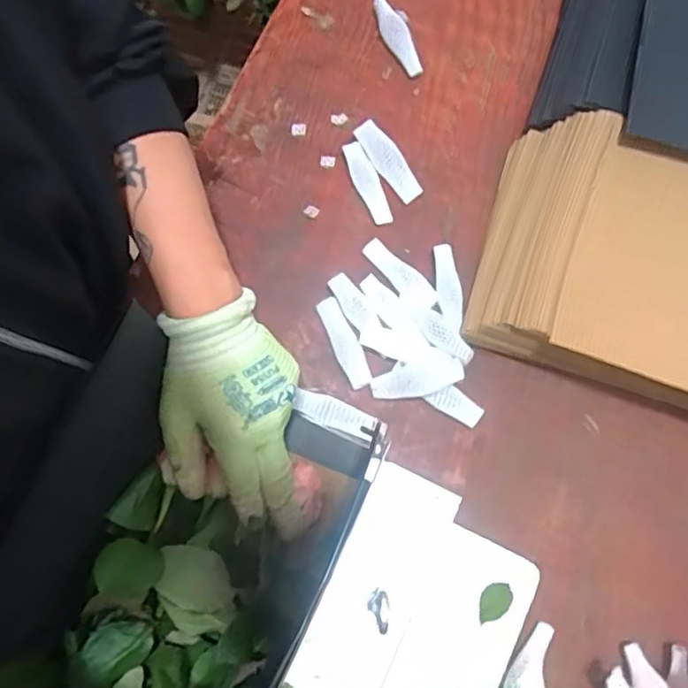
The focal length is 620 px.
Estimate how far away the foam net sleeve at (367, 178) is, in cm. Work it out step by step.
Endpoints: (347, 143), (387, 224)
Actual size: about 8.9 cm
Apparent size = sqrt((387 - 347)^2 + (224 - 143)^2) = 90 px
Depth = focal length * actual size / apparent size = 620 * 8.9 / 90 = 61.3 cm
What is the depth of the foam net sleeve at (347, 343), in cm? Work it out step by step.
Endpoints: (322, 300), (365, 386)
Actual size: about 8.9 cm
Apparent size = sqrt((365 - 322)^2 + (386 - 300)^2) = 96 px
Depth = focal length * actual size / apparent size = 620 * 8.9 / 96 = 57.5 cm
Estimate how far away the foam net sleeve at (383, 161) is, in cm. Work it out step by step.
Endpoints: (362, 123), (415, 199)
Actual size: about 9.1 cm
Apparent size = sqrt((415 - 362)^2 + (199 - 123)^2) = 93 px
Depth = focal length * actual size / apparent size = 620 * 9.1 / 93 = 60.7 cm
